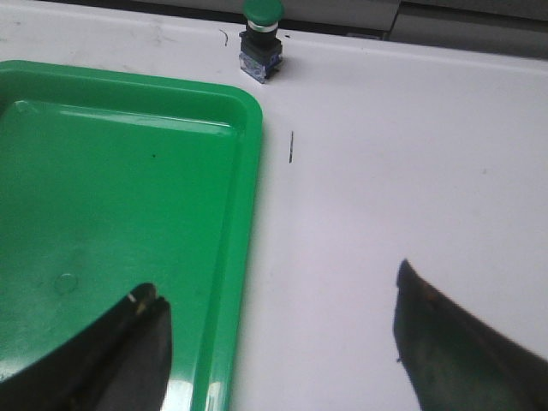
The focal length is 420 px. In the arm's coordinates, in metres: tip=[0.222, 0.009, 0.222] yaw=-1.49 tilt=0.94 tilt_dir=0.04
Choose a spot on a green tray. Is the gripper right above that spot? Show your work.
Green tray: pixel (128, 170)
Spot straight below the gripper: (266, 407)
Gap right in the image ≈ -0.120 m
Gap up in the image ≈ 0.185 m
Image right, in the arm's axes = (cos(yaw), sin(yaw)) = (cos(-1.49), sin(-1.49)) = (0.081, -0.997)
Image up, in the arm's axes = (-sin(yaw), cos(yaw)) = (0.997, 0.081)
Move = gap right * image right + gap up * image up = -0.120 * (0.081, -0.997) + 0.185 * (0.997, 0.081) = (0.175, 0.135) m
Target = tip + move = (0.222, 0.009) + (0.175, 0.135) = (0.397, 0.144) m
Length of the move = sqrt(0.175^2 + 0.135^2) = 0.221 m
Lined up (within 0.02 m)? 0.221 >= 0.02, so no
